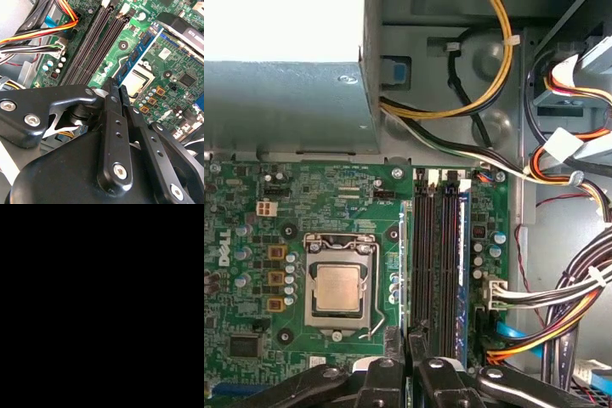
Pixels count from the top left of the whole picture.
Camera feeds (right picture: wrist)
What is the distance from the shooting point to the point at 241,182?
0.236m

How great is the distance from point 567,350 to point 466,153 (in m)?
0.135

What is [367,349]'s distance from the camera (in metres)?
0.236

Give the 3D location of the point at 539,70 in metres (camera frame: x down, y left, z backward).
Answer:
(-0.086, -0.085, -0.224)

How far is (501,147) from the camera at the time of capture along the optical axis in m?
0.259

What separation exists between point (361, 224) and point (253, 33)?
0.156 metres

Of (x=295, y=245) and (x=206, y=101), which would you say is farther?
(x=295, y=245)

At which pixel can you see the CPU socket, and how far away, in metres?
(339, 289), 0.231 metres

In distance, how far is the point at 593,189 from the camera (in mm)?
216

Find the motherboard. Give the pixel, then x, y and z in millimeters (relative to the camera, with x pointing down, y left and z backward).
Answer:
(241,220), at (12, 121, -236)

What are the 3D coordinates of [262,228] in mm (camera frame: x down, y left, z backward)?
(17, 105, -236)

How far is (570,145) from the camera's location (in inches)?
6.69

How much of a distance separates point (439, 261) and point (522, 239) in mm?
69

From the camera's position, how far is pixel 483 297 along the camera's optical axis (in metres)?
0.228

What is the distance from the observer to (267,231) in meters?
0.236

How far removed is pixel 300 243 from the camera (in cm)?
23.7

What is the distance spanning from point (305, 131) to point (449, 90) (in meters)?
0.122

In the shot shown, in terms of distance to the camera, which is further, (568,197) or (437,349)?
(568,197)

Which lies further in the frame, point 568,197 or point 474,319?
point 568,197
